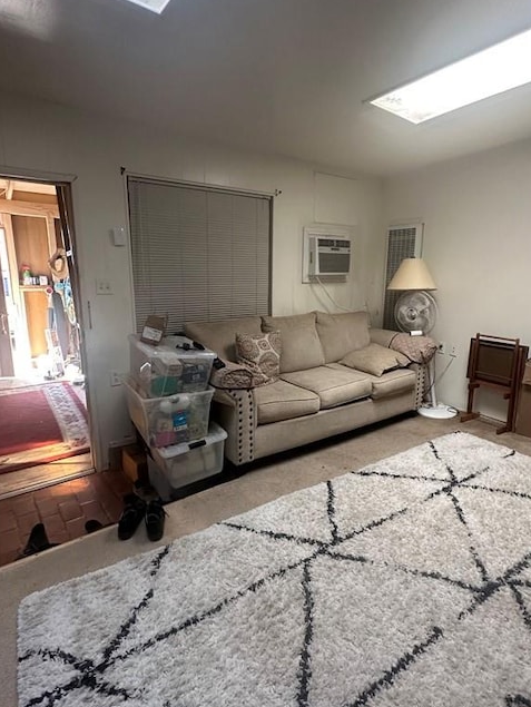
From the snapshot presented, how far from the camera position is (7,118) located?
7.16 ft

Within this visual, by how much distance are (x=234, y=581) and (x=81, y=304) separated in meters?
1.99

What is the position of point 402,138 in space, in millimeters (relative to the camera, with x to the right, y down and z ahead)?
(1084, -1699, 2829)

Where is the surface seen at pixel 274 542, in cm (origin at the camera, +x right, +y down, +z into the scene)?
(5, 92, 182)

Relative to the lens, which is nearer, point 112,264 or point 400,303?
point 112,264

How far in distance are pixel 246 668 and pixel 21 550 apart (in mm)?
1331

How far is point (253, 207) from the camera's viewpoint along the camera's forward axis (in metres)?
3.27

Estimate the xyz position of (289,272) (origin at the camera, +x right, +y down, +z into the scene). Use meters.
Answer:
(0.25, -0.81, 3.61)

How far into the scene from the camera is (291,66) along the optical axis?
183 cm

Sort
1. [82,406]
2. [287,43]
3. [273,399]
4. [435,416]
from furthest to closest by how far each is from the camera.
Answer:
[82,406] > [435,416] > [273,399] > [287,43]

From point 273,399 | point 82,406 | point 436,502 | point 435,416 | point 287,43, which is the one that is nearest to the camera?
point 287,43

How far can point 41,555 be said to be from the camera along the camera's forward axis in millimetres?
1810

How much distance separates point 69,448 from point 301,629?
7.81ft

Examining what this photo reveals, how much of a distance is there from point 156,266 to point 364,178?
100 inches

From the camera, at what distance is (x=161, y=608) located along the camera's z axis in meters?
1.49

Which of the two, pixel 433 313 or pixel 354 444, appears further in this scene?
pixel 433 313

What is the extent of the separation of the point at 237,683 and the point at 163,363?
1511 millimetres

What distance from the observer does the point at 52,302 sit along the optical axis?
5490 mm

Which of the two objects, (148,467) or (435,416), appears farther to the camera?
(435,416)

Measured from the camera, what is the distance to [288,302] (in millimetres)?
3678

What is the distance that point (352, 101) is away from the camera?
7.28 feet

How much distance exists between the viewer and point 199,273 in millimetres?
3076

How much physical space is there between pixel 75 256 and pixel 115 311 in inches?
17.4
